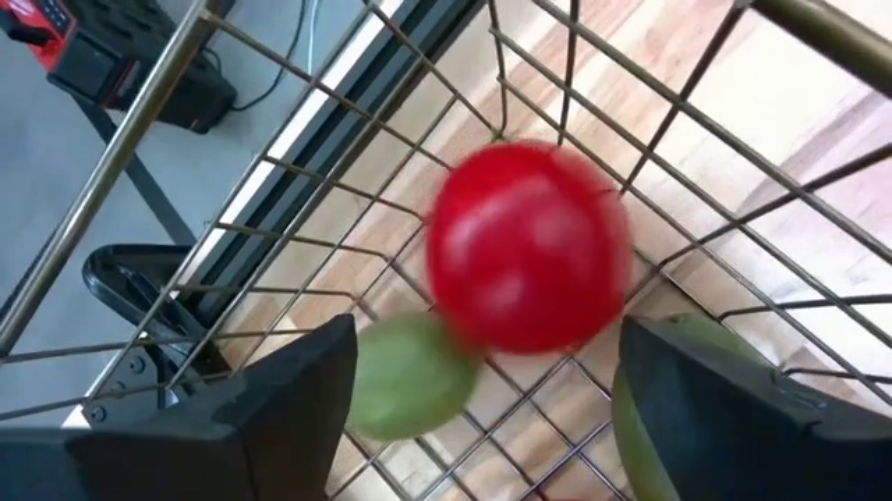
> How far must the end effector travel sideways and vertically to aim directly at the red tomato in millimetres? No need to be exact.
Right 10 mm / up 19 mm.
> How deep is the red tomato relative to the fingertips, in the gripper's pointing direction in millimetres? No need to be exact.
17 mm.
